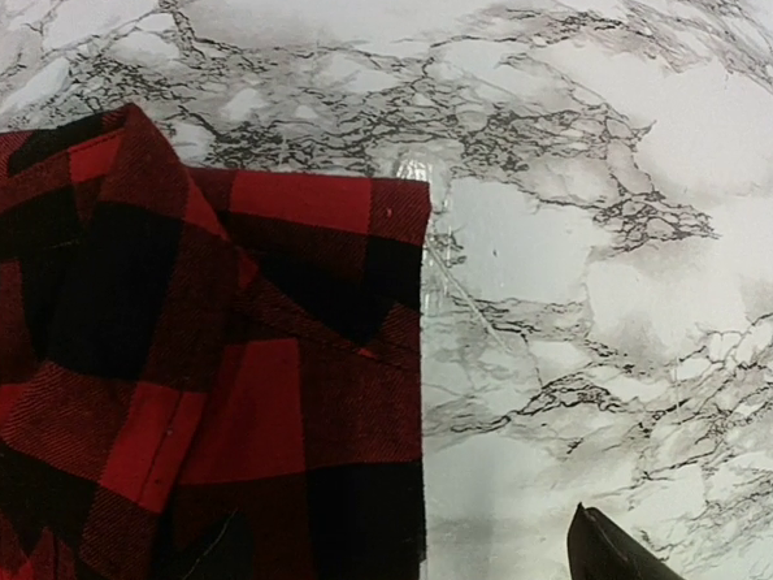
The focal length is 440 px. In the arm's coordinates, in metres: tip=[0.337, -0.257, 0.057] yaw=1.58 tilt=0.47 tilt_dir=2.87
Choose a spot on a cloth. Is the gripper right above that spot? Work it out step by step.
Cloth: at (207, 329)
Where the gripper would land: (401, 507)
Offset right in the picture ≈ -0.051 m
Offset up in the picture ≈ 0.049 m
Picture right, in the arm's axes = (cos(yaw), sin(yaw)) = (cos(1.58), sin(1.58)) = (-0.009, 1.000)
Picture up, in the arm's axes = (-sin(yaw), cos(yaw)) = (-1.000, -0.009)
Move = offset right × picture right + offset up × picture up = -0.051 × (-0.009, 1.000) + 0.049 × (-1.000, -0.009) = (-0.049, -0.051) m
New position = tip + move = (0.337, -0.257) + (-0.049, -0.051) = (0.288, -0.308) m
Distance to move = √((-0.049)² + (-0.051)²) = 0.071 m
Lined up (within 0.02 m)? 0.071 ≥ 0.02, so no
